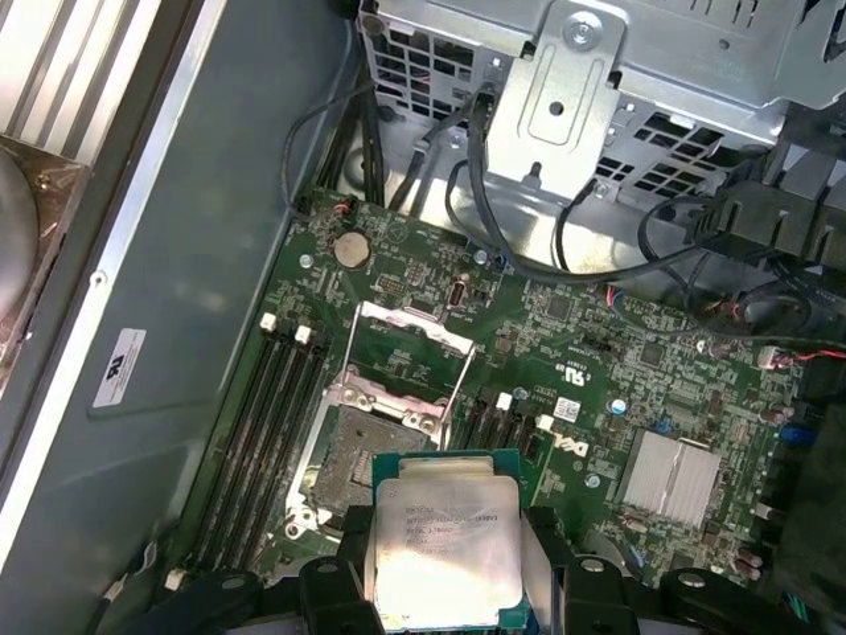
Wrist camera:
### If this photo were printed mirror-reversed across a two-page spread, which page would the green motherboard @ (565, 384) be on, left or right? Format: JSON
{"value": "left"}

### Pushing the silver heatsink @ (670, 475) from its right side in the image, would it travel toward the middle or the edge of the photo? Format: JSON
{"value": "the middle"}

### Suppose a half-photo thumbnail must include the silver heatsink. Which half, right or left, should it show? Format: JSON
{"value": "right"}

